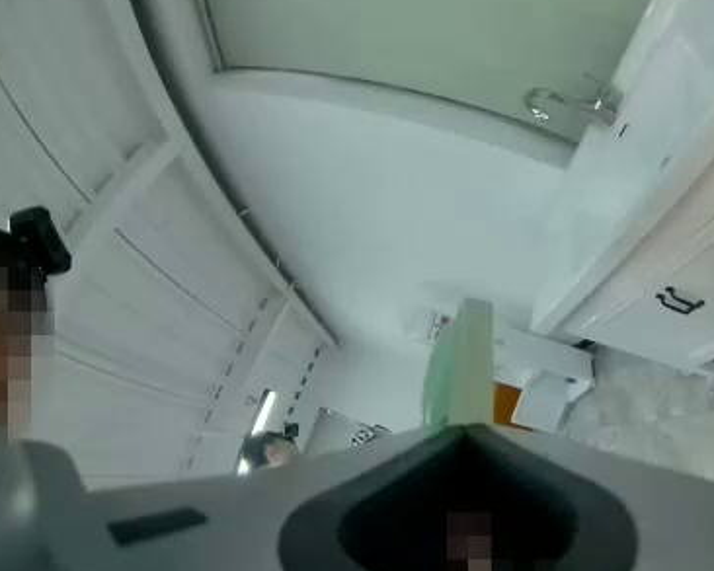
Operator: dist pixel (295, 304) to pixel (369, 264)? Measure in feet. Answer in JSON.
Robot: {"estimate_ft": 4.3}
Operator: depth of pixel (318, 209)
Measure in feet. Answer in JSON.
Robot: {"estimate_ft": 5.7}
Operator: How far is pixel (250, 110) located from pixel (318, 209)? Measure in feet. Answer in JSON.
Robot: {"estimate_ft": 2.1}
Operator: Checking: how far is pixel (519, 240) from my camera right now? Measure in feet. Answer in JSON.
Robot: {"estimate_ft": 3.9}
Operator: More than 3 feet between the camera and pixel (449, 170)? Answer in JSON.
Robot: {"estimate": true}
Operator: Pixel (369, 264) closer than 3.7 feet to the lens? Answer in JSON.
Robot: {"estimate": false}
